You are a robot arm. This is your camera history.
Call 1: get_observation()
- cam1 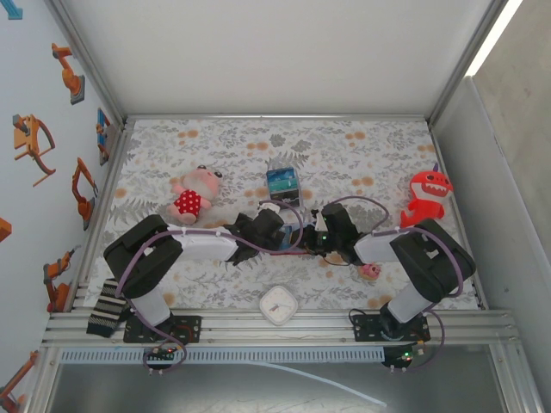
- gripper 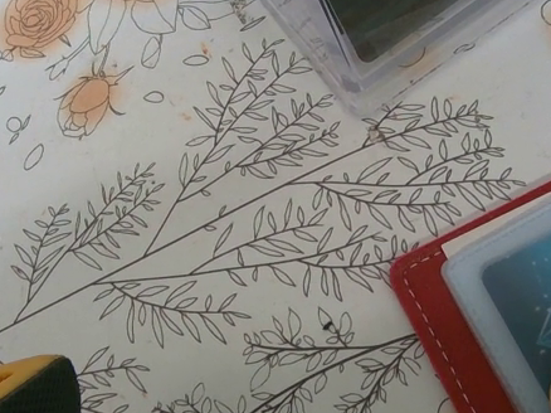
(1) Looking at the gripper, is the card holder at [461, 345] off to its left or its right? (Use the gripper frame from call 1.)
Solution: right
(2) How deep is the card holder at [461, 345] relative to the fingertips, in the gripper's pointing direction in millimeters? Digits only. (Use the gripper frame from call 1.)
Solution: 13
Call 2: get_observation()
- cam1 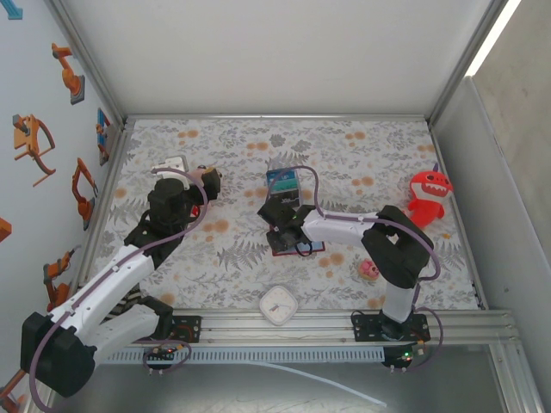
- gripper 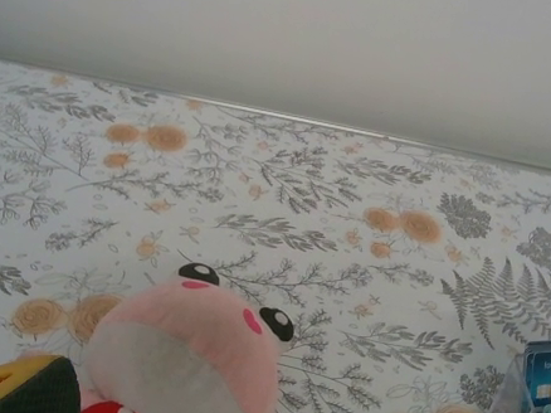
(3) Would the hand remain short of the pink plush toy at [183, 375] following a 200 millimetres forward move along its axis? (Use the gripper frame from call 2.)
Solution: no
